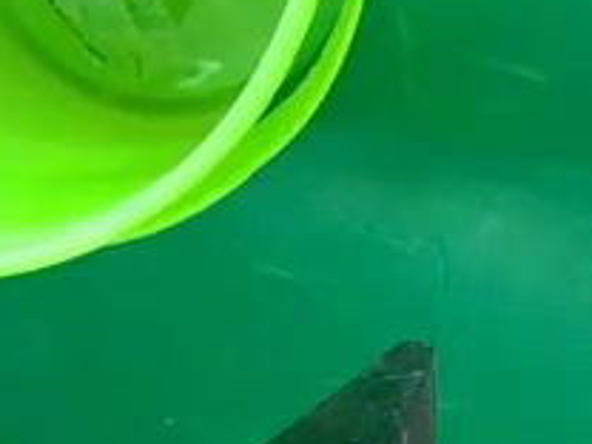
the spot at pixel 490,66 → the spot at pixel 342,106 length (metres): 0.044
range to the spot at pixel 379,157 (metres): 0.271
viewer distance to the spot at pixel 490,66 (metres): 0.259
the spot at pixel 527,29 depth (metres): 0.254
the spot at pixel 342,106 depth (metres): 0.271
